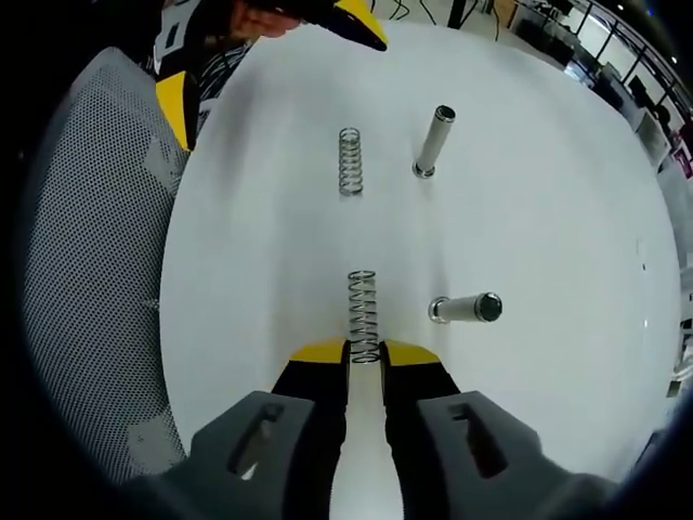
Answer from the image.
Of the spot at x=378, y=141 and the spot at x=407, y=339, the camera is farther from the spot at x=378, y=141.
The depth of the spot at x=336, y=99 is 19.4cm.
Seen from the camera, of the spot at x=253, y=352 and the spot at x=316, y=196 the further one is the spot at x=316, y=196.
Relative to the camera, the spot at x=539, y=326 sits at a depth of 12.5cm.
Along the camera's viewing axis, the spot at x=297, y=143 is 17.3cm out.
